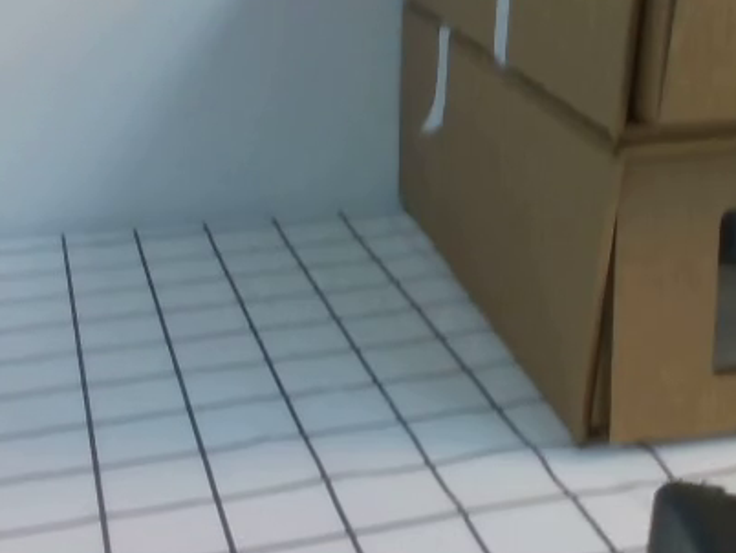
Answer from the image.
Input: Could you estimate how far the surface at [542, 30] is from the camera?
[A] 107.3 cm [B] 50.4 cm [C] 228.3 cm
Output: B
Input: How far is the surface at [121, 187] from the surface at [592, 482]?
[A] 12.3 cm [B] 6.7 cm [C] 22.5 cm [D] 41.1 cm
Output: D
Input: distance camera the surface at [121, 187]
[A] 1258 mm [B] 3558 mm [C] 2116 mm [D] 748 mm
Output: D
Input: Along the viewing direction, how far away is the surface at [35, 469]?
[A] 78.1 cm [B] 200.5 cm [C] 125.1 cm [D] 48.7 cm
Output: D
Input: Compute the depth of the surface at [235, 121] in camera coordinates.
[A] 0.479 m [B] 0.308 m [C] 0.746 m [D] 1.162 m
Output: C
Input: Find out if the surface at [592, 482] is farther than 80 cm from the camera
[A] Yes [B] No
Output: B
